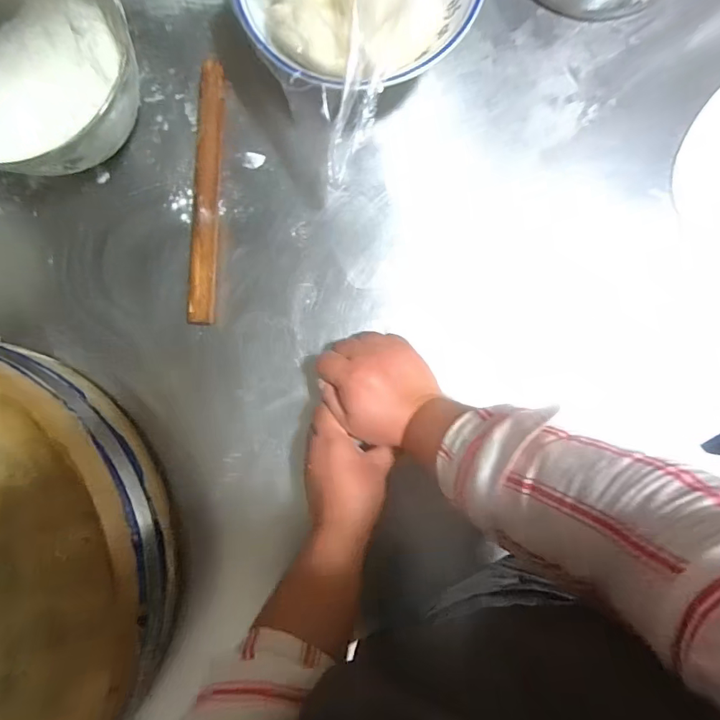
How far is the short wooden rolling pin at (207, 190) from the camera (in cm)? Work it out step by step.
Edge pixels: (214, 58), (200, 324)
True size ≈ 27.5 cm
Size in the image = √((214 - 200)² + (324 - 58)²) = 266 px
Focal length ≈ 430 px
Distance from the camera = focal length × true size / size in the image = 430 × 27.5 / 266 = 44.5 cm
